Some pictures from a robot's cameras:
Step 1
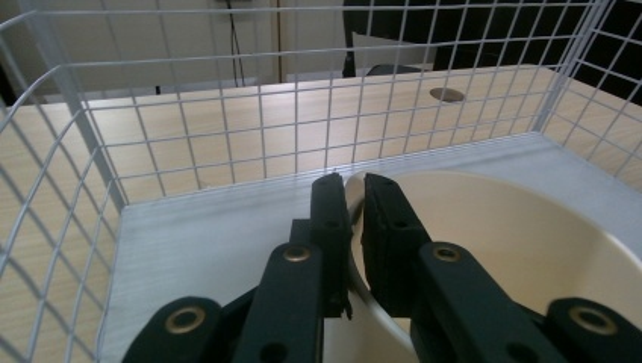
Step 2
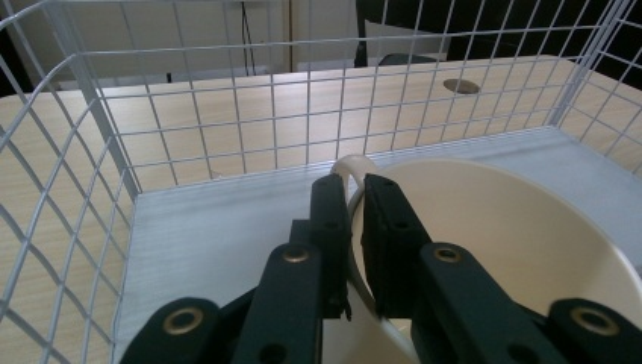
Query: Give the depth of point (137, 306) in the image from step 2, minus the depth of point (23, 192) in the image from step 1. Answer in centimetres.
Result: -8.8
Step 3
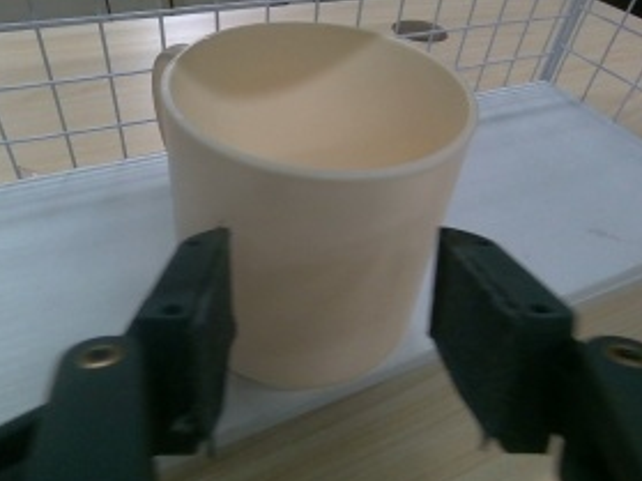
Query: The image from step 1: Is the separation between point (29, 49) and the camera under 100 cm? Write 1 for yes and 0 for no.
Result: 0
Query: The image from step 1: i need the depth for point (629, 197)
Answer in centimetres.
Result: 26.6
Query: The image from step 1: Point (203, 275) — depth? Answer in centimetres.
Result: 18.9
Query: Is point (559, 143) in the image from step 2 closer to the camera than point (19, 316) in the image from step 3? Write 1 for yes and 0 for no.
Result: 0
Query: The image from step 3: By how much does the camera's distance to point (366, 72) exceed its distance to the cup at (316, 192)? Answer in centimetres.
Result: 8.0
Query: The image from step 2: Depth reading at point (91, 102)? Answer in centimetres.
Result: 18.7
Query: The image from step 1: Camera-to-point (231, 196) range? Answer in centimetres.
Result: 24.4
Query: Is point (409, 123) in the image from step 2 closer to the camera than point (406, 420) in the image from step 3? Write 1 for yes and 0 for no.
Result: 0
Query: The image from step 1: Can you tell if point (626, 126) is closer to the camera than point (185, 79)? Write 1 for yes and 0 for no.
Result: 1
